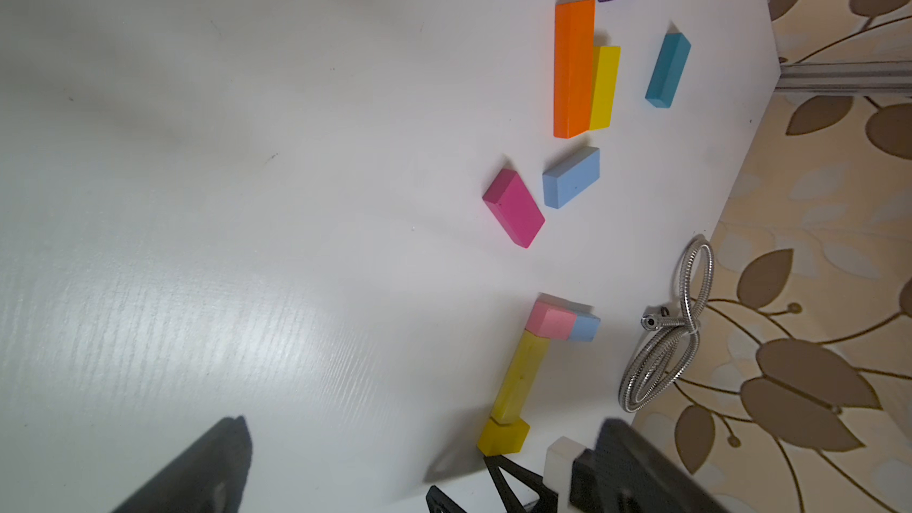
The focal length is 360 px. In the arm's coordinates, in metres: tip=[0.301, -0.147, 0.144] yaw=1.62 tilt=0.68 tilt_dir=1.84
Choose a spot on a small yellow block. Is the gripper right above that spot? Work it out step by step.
Small yellow block: at (605, 54)
Going straight down, the gripper lands at: (273, 268)
Offset right in the image: about 0.258 m
Offset up in the image: about 0.110 m
Image right, in the arm's axes = (cos(yaw), sin(yaw)) = (cos(1.62), sin(1.62)) = (-0.049, 0.999)
Image up, in the arm's axes = (-sin(yaw), cos(yaw)) = (-0.999, -0.049)
Move = offset right * image right + offset up * image up = 0.258 * (-0.049, 0.999) + 0.110 * (-0.999, -0.049) = (-0.123, 0.252) m
Target = tip + move = (0.301, -0.147) + (-0.123, 0.252) = (0.178, 0.105) m
Length of the move = sqrt((-0.123)^2 + 0.252^2) = 0.280 m
Lined up (within 0.02 m)? 0.280 >= 0.02, so no
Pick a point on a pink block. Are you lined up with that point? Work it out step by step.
Pink block: at (508, 200)
Going straight down, the gripper lands at: (273, 268)
Offset right in the image: about 0.163 m
Offset up in the image: about 0.013 m
Image right, in the arm's axes = (cos(yaw), sin(yaw)) = (cos(1.62), sin(1.62)) = (-0.049, 0.999)
Image up, in the arm's axes = (-sin(yaw), cos(yaw)) = (-0.999, -0.049)
Move = offset right * image right + offset up * image up = 0.163 * (-0.049, 0.999) + 0.013 * (-0.999, -0.049) = (-0.021, 0.162) m
Target = tip + move = (0.301, -0.147) + (-0.021, 0.162) = (0.280, 0.015) m
Length of the move = sqrt((-0.021)^2 + 0.162^2) = 0.163 m
Lined up (within 0.02 m)? 0.163 >= 0.02, so no
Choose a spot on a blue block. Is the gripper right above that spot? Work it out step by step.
Blue block: at (673, 56)
Going straight down, the gripper lands at: (273, 268)
Offset right in the image: about 0.377 m
Offset up in the image: about 0.116 m
Image right, in the arm's axes = (cos(yaw), sin(yaw)) = (cos(1.62), sin(1.62)) = (-0.049, 0.999)
Image up, in the arm's axes = (-sin(yaw), cos(yaw)) = (-0.999, -0.049)
Move = offset right * image right + offset up * image up = 0.377 * (-0.049, 0.999) + 0.116 * (-0.999, -0.049) = (-0.134, 0.371) m
Target = tip + move = (0.301, -0.147) + (-0.134, 0.371) = (0.167, 0.224) m
Length of the move = sqrt((-0.134)^2 + 0.371^2) = 0.394 m
Lined up (within 0.02 m)? 0.394 >= 0.02, so no
